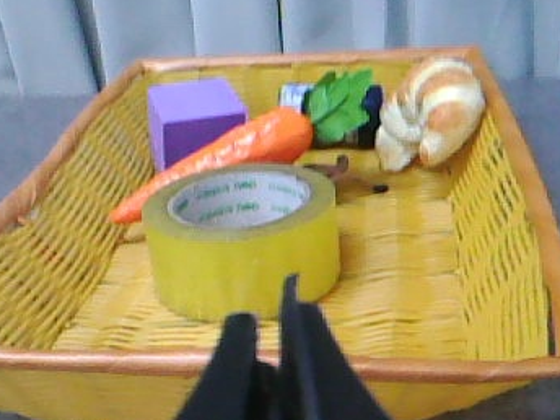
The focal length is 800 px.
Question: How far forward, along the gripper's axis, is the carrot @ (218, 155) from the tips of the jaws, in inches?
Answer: ~15.2 in.

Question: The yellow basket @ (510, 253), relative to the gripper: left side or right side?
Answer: Right.

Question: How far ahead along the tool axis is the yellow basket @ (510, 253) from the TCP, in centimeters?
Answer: ~25.3 cm.

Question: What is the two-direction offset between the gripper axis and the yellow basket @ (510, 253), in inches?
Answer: Right: 4.6 in, down: 4.4 in.

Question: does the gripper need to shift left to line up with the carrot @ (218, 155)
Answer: Yes.

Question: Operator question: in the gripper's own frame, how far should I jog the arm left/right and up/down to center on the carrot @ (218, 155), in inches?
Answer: Left: 1.3 in, down: 4.4 in.

